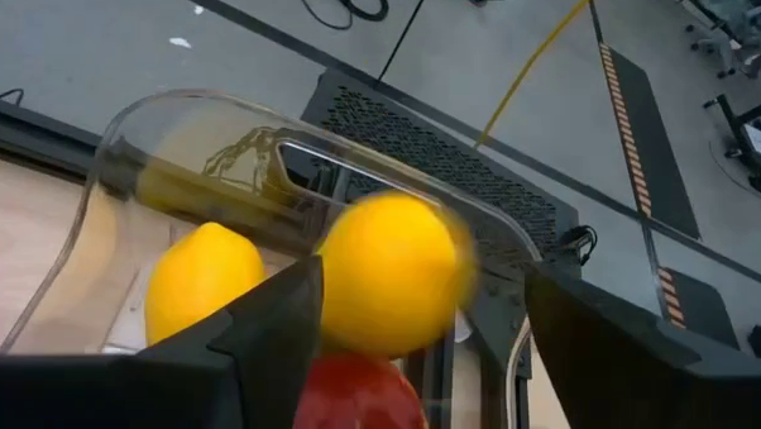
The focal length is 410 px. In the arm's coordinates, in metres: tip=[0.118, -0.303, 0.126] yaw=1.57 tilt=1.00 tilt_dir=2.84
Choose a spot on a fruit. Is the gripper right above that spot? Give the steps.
Fruit: pixel (209, 268)
Spot straight below the gripper: (386, 306)
Gap right in the image ≈ -0.056 m
Gap up in the image ≈ 0.024 m
Image right, in the arm's axes = (cos(yaw), sin(yaw)) = (cos(1.57), sin(1.57)) = (0.001, 1.000)
Image up, in the arm's axes = (-sin(yaw), cos(yaw)) = (-1.000, 0.001)
Move = gap right * image right + gap up * image up = -0.056 * (0.001, 1.000) + 0.024 * (-1.000, 0.001) = (-0.024, -0.056) m
Target = tip + move = (0.118, -0.303) + (-0.024, -0.056) = (0.094, -0.359) m
Distance to move = sqrt((-0.024)^2 + (-0.056)^2) = 0.061 m
Lined up (within 0.02 m)? 0.061 >= 0.02, so no
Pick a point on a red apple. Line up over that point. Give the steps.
Red apple: pixel (358, 396)
Spot straight below the gripper: (386, 306)
Gap right in the image ≈ 0.001 m
Gap up in the image ≈ -0.023 m
Image right, in the arm's axes = (cos(yaw), sin(yaw)) = (cos(1.57), sin(1.57)) = (0.001, 1.000)
Image up, in the arm's axes = (-sin(yaw), cos(yaw)) = (-1.000, 0.001)
Move = gap right * image right + gap up * image up = 0.001 * (0.001, 1.000) + (-0.023) * (-1.000, 0.001) = (0.023, 0.001) m
Target = tip + move = (0.118, -0.303) + (0.023, 0.001) = (0.141, -0.302) m
Distance to move = sqrt(0.023^2 + 0.001^2) = 0.023 m
Lined up before moving (within 0.02 m)? 0.023 >= 0.02, so no
